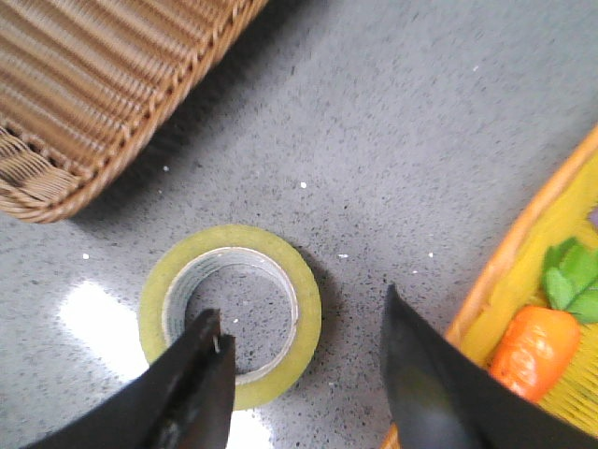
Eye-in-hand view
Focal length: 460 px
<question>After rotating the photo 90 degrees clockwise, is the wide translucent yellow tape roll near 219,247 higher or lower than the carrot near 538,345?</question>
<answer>higher</answer>
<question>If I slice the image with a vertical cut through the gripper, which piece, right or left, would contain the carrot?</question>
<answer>right</answer>
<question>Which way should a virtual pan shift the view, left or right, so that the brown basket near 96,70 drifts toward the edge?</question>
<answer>right</answer>
